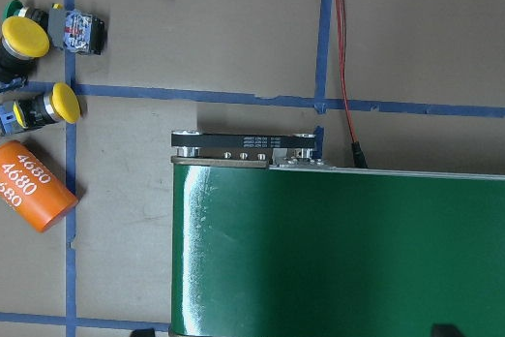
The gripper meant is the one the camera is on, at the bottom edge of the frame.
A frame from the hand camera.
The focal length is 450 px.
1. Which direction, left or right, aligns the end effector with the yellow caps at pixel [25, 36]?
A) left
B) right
A) left
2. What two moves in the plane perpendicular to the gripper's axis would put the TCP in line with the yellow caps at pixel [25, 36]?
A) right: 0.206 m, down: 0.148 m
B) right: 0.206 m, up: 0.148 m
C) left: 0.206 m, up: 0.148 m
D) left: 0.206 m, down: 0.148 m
C) left: 0.206 m, up: 0.148 m
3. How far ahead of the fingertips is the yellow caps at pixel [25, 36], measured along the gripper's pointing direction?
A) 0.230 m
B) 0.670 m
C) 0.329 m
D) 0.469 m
A) 0.230 m
